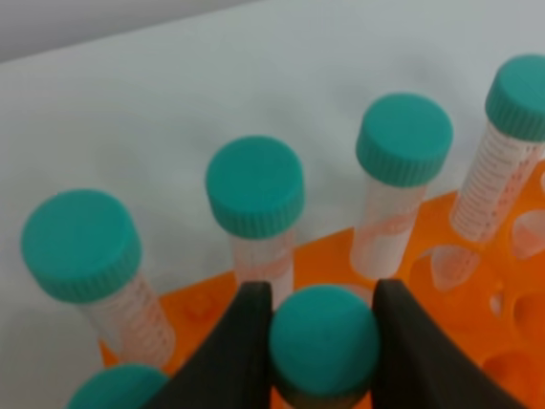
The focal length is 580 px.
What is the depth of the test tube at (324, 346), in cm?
10.5
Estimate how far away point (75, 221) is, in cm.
10.8
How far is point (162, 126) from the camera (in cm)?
26.8
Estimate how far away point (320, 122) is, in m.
0.272
